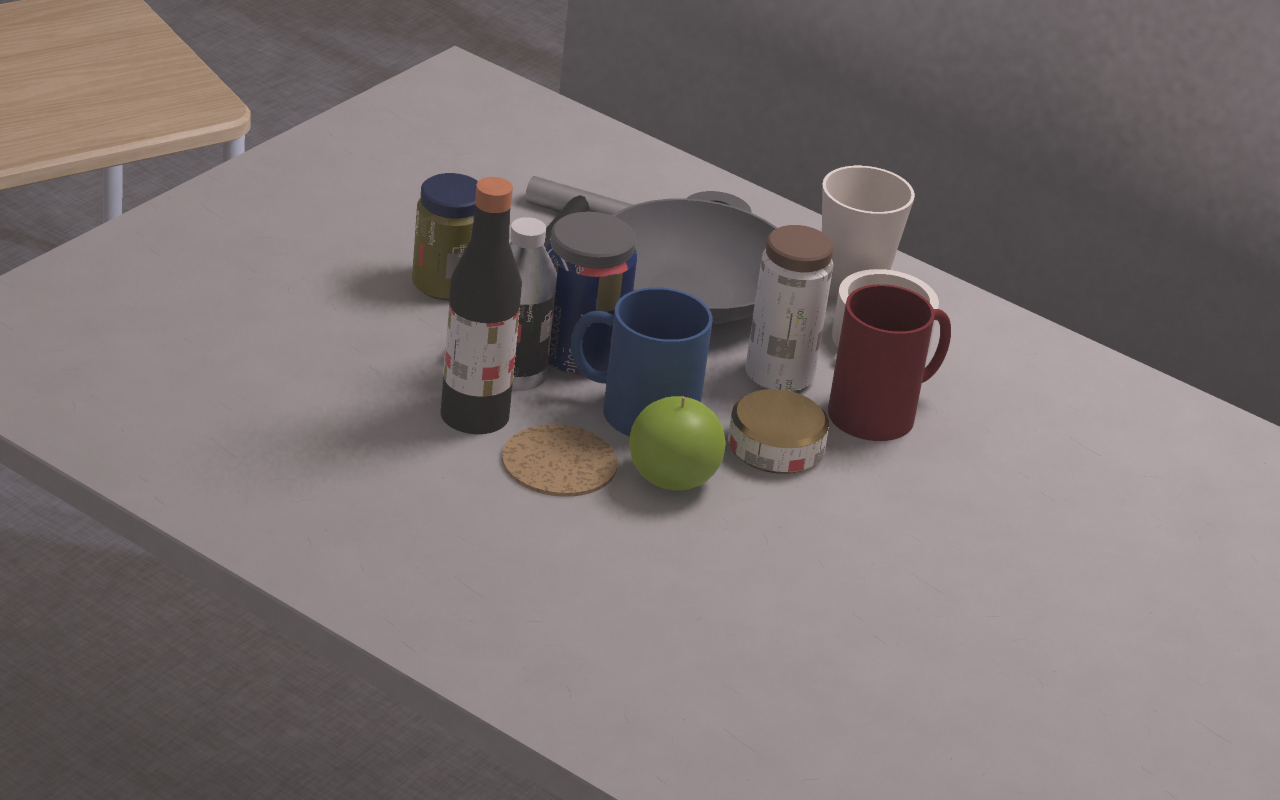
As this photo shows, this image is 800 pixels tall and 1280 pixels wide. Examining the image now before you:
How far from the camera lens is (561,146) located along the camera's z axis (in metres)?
2.952

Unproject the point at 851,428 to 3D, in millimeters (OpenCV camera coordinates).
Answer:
(186, 25, 2585)

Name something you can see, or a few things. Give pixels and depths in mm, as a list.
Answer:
- cup (863, 219): 2703 mm
- mug (648, 351): 2498 mm

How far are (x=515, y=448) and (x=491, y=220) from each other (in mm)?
209

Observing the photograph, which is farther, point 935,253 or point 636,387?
point 935,253

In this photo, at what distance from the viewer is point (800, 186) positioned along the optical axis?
318.0 centimetres

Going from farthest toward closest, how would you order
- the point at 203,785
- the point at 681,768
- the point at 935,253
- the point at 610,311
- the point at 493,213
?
the point at 203,785 → the point at 935,253 → the point at 610,311 → the point at 493,213 → the point at 681,768

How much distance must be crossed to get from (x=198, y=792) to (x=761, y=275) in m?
1.218

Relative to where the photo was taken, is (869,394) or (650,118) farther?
(650,118)

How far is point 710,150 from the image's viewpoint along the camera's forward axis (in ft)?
10.618

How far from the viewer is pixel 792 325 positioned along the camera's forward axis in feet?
8.477

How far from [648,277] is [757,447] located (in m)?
0.303

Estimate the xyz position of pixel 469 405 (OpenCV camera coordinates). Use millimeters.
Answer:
(-146, 5, 2515)

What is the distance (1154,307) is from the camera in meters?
2.964

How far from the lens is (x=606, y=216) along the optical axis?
260.1cm

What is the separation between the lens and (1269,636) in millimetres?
2414

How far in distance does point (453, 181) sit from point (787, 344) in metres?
0.343

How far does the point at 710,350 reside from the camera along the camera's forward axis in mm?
2676
